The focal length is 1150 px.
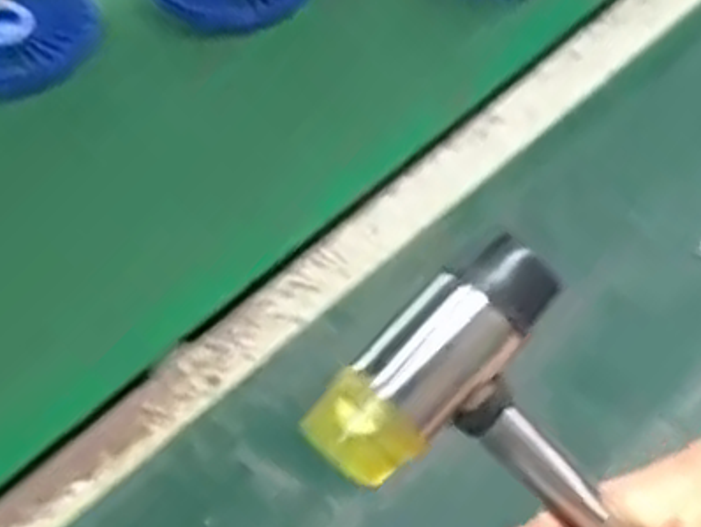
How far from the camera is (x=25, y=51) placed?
57.6 cm

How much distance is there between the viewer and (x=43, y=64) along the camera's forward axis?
57.0cm

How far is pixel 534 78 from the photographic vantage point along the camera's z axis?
54.4 cm

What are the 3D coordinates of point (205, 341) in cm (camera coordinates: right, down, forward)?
(-5.8, 3.2, 47.1)

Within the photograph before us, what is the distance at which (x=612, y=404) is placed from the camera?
437mm

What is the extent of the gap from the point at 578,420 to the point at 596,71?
173 mm

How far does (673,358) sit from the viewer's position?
0.44 m

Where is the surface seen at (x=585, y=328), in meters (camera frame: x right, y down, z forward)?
(0.094, 0.026, 0.452)

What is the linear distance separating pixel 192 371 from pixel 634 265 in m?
0.18

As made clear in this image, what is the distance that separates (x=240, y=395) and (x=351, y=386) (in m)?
0.21

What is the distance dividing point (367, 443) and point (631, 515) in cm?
7.6

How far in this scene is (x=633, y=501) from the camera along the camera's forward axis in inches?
10.63

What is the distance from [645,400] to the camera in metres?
0.43

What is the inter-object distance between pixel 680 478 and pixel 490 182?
0.24 meters

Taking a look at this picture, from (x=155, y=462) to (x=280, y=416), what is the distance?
1.94 inches

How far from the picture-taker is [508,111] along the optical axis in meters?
0.53

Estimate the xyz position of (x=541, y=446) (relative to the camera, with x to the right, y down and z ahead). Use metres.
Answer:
(0.043, 0.041, 0.252)

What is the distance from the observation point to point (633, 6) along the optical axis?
566 millimetres
